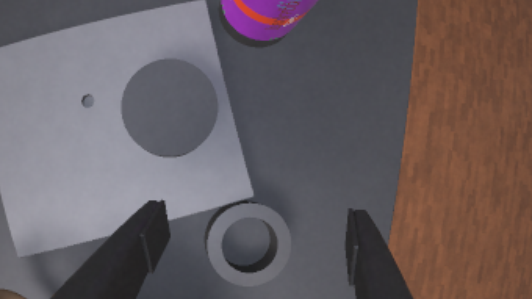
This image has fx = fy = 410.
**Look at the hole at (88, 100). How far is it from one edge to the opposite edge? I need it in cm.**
0.8

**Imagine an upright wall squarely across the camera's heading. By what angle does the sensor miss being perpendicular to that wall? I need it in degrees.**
14

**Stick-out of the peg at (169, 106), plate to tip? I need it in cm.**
2.4

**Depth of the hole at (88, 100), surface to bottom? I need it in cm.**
0.6

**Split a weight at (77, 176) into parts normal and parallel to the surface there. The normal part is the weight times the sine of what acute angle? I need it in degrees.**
90

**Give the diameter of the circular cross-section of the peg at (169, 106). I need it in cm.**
4.9

